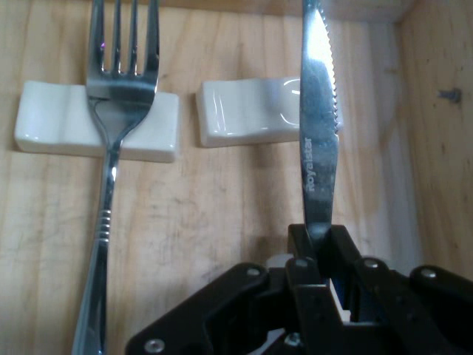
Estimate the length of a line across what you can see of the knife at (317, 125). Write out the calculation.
Actual size ≈ 1.5 cm
Edges: (300, 125), (338, 125)
Size in the image = 338 − 300 = 38 px
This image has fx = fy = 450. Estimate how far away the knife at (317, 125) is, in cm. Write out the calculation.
Depth = focal length × actual size / size in the image = 450 × 1.5 / 38 = 17.8 cm
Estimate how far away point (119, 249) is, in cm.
21.7
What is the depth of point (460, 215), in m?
0.217
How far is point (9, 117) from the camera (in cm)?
22.5
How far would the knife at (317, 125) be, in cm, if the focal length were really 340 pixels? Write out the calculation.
Depth = focal length × actual size / size in the image = 340 × 1.5 / 38 = 13.4 cm
